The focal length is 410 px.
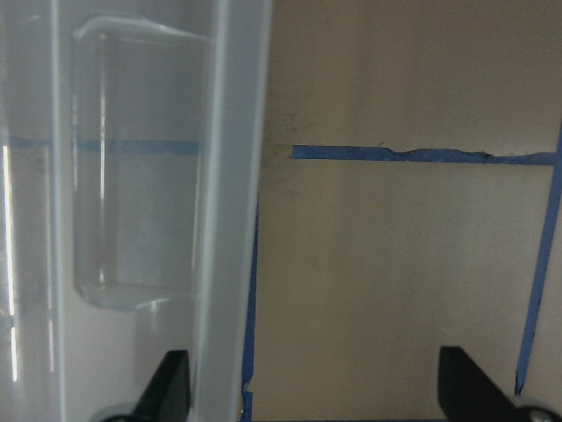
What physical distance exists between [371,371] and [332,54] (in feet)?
0.845

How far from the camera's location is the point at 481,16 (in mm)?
287

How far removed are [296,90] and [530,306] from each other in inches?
10.35

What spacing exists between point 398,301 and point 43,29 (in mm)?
329

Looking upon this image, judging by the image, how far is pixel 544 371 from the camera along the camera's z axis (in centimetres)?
35.4

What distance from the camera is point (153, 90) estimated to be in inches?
11.34

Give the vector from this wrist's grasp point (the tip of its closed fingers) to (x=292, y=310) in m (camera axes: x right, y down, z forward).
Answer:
(-0.006, 0.023, 0.170)

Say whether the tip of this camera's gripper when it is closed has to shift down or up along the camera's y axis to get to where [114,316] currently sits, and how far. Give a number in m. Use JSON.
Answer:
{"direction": "down", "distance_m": 0.023}

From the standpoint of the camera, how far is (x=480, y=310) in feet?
1.107

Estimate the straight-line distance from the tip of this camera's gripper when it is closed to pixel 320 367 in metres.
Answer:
0.197

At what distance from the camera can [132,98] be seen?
0.288 meters

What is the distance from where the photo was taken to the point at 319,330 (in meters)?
0.334

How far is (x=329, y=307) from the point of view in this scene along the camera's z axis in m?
0.330

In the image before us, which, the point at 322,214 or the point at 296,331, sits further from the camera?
the point at 296,331

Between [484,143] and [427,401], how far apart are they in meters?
0.224

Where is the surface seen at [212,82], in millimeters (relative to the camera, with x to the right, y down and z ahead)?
(-52, -89, 288)

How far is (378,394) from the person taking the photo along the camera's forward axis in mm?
350

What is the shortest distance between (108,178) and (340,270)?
0.190 meters

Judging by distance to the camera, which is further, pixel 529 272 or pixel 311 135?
pixel 529 272

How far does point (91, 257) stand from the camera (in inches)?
12.12

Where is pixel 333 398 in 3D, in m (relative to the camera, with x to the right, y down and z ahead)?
(0.040, 0.164, 0.349)

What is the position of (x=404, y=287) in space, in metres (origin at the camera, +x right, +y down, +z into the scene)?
(0.096, 0.064, 0.330)

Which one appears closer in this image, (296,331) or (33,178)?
(33,178)

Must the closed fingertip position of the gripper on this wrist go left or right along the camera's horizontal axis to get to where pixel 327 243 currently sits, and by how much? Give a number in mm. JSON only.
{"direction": "right", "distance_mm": 22}

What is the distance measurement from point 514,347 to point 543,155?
0.164 meters
